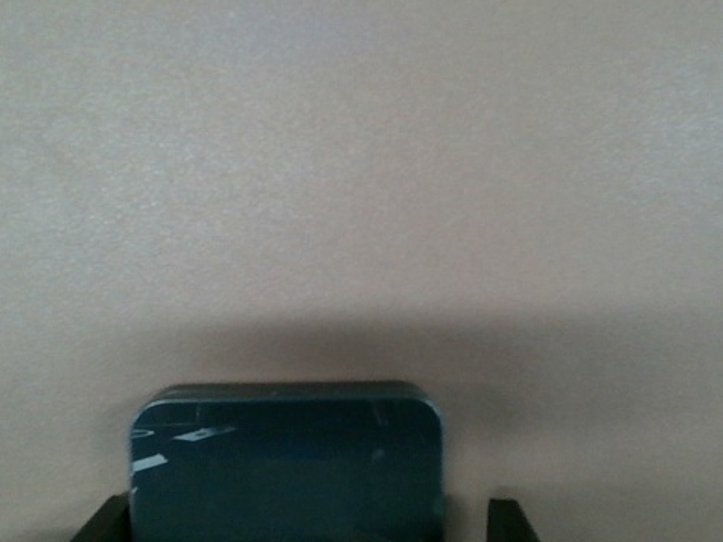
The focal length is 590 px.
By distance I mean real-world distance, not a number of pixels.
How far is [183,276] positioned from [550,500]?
11.3cm

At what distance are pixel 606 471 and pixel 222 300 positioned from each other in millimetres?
112

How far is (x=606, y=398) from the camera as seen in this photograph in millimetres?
157

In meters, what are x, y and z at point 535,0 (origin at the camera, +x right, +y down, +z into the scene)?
(0.045, -0.070, 0.155)

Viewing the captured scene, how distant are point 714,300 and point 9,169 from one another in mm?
186

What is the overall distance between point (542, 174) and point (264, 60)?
0.077m

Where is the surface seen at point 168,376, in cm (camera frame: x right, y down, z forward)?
(-4.9, 2.7, 14.7)

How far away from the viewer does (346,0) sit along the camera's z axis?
15.1 centimetres

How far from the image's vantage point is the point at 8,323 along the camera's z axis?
14.4cm

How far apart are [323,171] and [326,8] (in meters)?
0.041

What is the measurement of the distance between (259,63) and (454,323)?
0.270 ft

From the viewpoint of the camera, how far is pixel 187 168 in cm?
14.7

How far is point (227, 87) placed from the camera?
0.148m

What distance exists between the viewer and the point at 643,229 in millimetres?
157

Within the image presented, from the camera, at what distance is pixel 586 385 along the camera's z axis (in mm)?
156

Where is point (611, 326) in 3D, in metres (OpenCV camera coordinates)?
(0.067, 0.015, 0.157)

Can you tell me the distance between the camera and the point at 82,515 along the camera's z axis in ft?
0.477

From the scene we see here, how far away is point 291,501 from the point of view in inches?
5.25
